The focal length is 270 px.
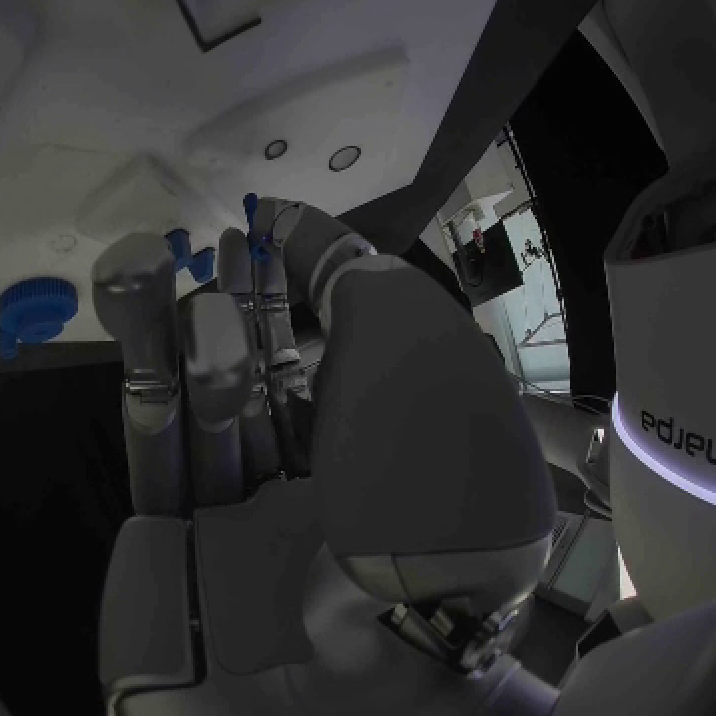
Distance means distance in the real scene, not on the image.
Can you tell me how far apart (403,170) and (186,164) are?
18.5 centimetres

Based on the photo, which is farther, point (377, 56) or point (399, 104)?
point (399, 104)

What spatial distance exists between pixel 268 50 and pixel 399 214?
303 millimetres

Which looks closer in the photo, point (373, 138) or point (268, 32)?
point (268, 32)

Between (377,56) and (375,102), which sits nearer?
(377,56)

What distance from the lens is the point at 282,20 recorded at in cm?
5.9

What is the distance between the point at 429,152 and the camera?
8.20 inches

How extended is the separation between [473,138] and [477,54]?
11.5 cm

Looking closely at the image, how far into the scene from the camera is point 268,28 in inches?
2.34

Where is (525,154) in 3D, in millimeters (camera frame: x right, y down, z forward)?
(828, -741, 1002)

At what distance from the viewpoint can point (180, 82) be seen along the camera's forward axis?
0.198 ft

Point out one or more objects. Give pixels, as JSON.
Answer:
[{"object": "board", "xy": [56, 78]}]

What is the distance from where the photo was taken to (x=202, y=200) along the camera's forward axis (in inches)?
4.86

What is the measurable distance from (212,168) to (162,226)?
0.05 meters

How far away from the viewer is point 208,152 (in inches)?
3.73

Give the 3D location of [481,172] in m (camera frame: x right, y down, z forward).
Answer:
(0.769, -0.864, 1.373)

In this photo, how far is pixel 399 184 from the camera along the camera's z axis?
24.3 centimetres

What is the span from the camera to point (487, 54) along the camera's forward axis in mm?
109
